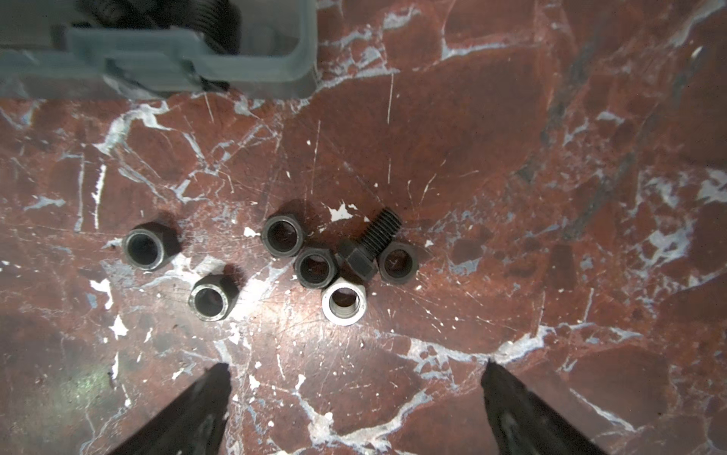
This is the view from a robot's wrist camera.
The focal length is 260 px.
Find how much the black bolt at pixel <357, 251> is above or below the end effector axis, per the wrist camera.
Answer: Up: 2.4 cm.
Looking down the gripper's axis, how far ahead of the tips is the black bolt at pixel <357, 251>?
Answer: 4.2 cm.
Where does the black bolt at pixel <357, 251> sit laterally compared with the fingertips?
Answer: Right: 0.3 cm.
